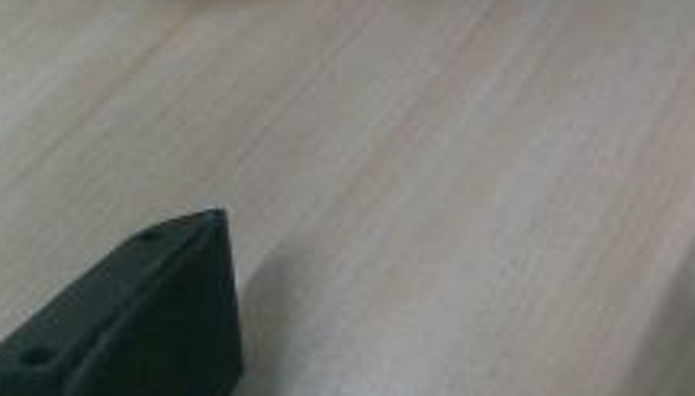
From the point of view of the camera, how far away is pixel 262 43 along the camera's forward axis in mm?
138

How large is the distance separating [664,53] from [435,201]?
0.057 meters

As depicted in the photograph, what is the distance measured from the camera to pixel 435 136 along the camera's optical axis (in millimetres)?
126

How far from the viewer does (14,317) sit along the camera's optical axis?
11.5 cm

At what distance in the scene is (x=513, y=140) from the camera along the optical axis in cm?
12.4

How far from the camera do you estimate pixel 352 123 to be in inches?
5.04

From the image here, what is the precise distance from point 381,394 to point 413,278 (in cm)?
1.9

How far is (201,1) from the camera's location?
144 millimetres

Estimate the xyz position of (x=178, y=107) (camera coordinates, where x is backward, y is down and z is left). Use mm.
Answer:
(-132, -16, 30)

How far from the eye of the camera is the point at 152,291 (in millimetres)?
76

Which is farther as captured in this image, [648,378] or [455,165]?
[455,165]

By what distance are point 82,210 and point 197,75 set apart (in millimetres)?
32

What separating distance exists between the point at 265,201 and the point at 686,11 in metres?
0.094

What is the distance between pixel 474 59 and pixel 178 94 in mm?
55

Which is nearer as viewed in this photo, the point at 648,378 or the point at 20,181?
the point at 648,378

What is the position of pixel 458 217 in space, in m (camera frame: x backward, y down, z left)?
(-0.117, 0.003, -0.019)

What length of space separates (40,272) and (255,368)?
0.126ft

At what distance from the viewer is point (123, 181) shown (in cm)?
12.5

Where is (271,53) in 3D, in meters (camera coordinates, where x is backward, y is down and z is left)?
(-0.137, -0.028, 0.014)

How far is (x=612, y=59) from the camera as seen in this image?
0.431 feet
